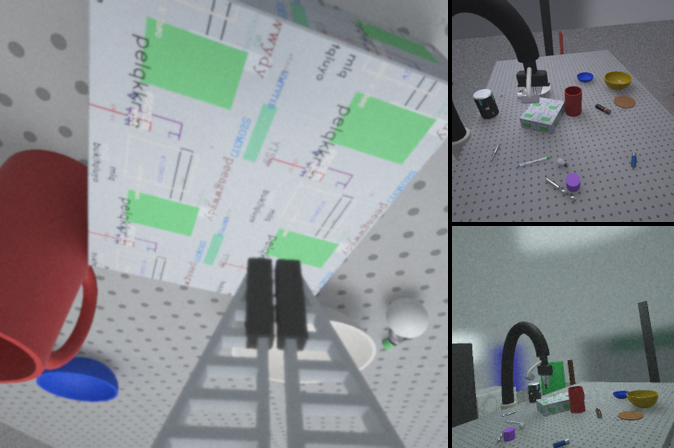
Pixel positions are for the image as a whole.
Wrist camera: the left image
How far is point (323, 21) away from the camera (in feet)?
0.392

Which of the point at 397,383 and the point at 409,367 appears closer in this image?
the point at 409,367

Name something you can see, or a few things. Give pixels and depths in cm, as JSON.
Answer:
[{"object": "bowl", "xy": [80, 383], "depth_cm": 44.7}, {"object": "mug", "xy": [20, 270], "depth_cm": 16.2}, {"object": "bulb", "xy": [406, 320], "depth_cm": 26.6}, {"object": "box", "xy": [252, 134], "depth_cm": 13.5}]

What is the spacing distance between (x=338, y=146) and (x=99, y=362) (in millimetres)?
381

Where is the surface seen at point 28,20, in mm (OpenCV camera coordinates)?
(-87, -91, 163)

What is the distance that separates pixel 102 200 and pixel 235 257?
71 mm

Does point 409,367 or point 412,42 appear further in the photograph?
point 409,367

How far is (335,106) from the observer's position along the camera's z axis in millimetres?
124

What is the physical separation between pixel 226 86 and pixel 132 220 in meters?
0.082

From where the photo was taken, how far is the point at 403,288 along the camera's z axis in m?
0.279

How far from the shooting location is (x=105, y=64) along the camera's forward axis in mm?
122

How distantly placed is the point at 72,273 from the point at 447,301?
0.289m

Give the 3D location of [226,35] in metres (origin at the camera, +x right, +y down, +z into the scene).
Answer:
(0.001, -0.059, 0.111)

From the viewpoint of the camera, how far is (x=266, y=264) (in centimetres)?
9.7

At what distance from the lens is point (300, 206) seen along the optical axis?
0.159 meters

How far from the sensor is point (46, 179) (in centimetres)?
19.8

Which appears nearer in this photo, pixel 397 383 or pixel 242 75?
pixel 242 75

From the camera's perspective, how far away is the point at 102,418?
0.584m
